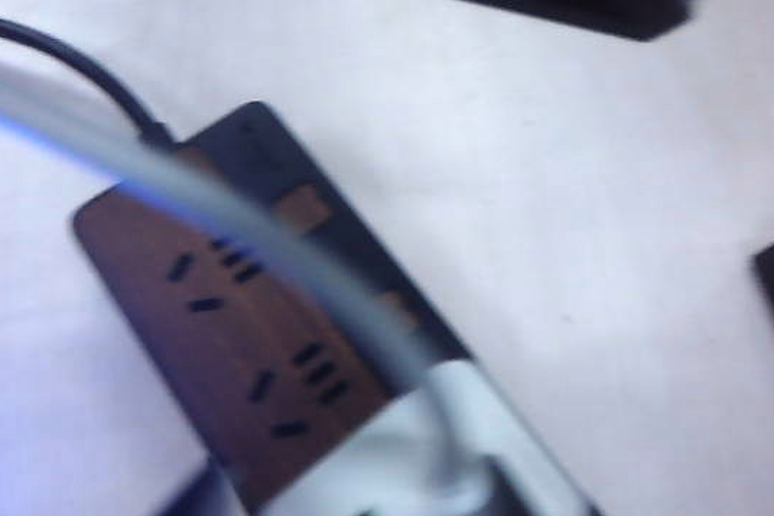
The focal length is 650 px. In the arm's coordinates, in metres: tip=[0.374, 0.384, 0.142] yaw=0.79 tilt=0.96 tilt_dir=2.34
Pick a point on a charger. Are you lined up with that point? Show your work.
Charger: at (423, 482)
Going straight down, the gripper lands at: (374, 484)
Error right in the picture ≈ 0.012 m
Error up in the picture ≈ 0.001 m
Picture right, in the arm's axes = (cos(yaw), sin(yaw)) = (cos(0.79), sin(0.79)) = (0.704, 0.710)
Picture up, in the arm's axes = (-sin(yaw), cos(yaw)) = (-0.710, 0.704)
Move = error right × picture right + error up × picture up = 0.012 × (0.704, 0.710) + 0.001 × (-0.710, 0.704) = (0.008, 0.009) m
Goal = tip + move = (0.374, 0.384) + (0.008, 0.009) = (0.382, 0.393) m
Distance to move = √(0.008² + 0.009²) = 0.012 m
Lined up (within 0.02 m)? 0.012 < 0.02, so yes
